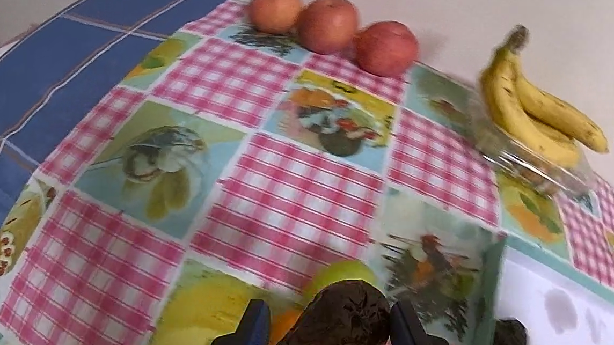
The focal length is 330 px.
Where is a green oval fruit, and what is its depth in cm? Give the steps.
Pixel: (345, 270)
Edges: (306, 286), (374, 273)
Apparent size = √((374 - 306)² + (286 - 273)²) = 69 px
True size ≈ 4.5 cm
Depth = focal length × true size / apparent size = 330 × 4.5 / 69 = 21.5 cm
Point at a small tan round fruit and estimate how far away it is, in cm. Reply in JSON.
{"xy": [273, 8], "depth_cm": 33.8}
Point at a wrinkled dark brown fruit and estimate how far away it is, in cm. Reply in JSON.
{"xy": [342, 328], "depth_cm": 10.9}
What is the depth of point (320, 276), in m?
0.201
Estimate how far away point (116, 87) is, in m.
0.271
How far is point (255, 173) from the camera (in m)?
0.260
